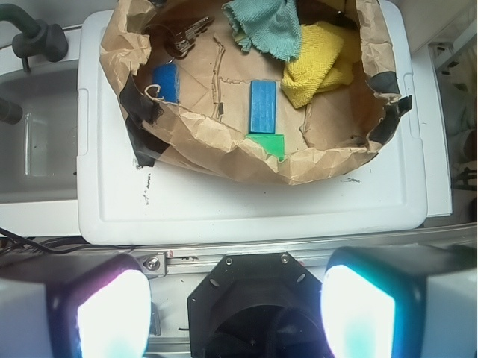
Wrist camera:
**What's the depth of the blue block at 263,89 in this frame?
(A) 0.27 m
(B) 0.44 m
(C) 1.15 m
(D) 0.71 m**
(A) 0.27 m

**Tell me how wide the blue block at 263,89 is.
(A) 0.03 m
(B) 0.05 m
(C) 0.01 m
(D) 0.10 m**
(A) 0.03 m

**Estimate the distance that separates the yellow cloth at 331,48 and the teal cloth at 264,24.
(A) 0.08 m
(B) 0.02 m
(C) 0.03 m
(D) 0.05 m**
(A) 0.08 m

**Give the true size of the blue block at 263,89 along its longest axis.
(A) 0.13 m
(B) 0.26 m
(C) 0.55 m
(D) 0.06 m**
(D) 0.06 m

